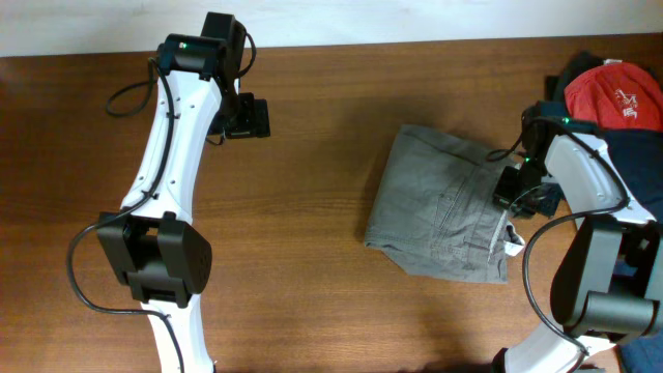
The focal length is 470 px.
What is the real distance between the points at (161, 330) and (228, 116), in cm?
30.5
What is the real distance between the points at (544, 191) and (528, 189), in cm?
2.3
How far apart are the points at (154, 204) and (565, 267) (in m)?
0.446
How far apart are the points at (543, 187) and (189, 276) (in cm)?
54.2
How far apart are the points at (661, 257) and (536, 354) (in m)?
0.214
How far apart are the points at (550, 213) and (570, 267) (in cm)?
29.9
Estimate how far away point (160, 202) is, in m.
0.494
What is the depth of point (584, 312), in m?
0.480
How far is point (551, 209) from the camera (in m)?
0.784
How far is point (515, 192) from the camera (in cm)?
79.2
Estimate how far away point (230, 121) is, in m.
0.710
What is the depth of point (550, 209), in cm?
78.4
